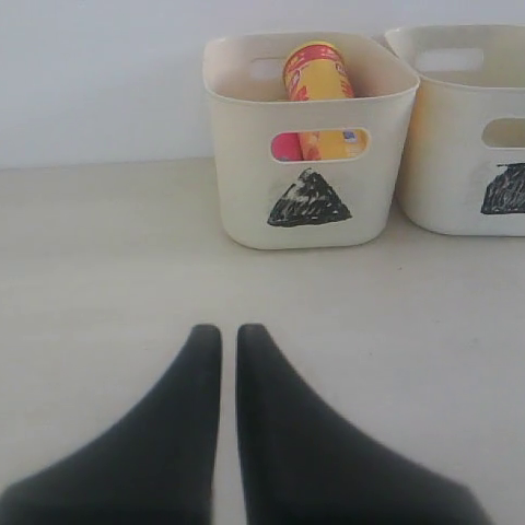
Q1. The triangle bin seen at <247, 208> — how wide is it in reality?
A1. Around 6.3 inches

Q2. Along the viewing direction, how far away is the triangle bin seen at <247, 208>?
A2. Around 18.9 inches

